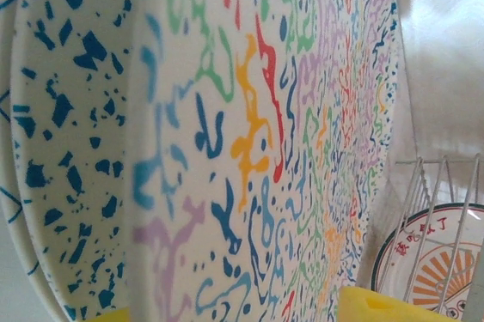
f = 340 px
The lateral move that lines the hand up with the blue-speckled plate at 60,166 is five centimetres left.
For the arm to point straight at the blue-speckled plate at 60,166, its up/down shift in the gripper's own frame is four centimetres up.
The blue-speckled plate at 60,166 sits eight centimetres from the camera.
